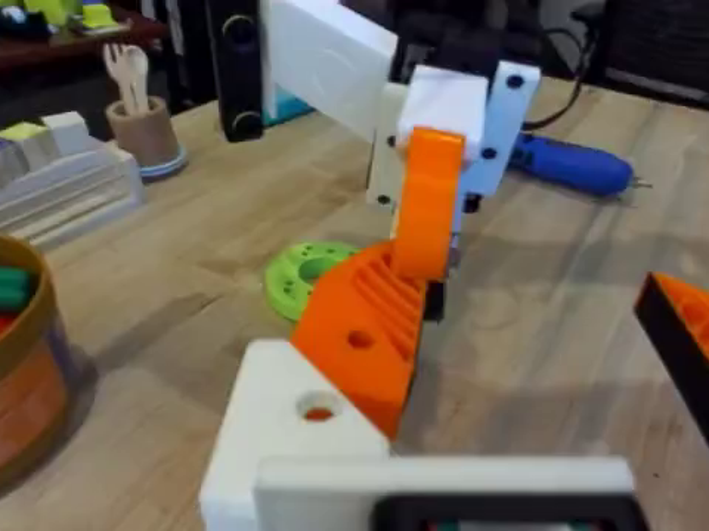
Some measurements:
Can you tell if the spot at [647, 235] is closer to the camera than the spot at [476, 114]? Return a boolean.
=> False
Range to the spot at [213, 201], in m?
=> About 0.554 m.
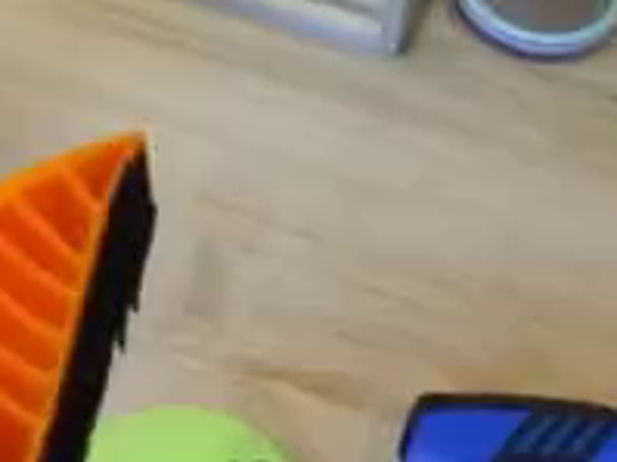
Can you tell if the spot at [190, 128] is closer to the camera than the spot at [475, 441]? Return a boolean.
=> False
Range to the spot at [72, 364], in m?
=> About 0.145 m.
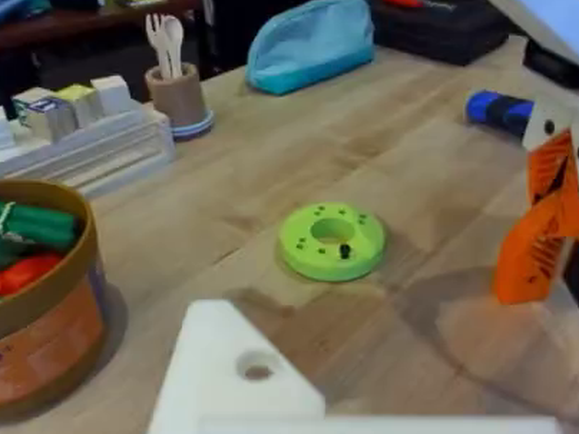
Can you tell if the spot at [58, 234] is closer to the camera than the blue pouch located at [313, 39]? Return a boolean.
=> True
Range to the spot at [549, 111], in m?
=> About 0.339 m.
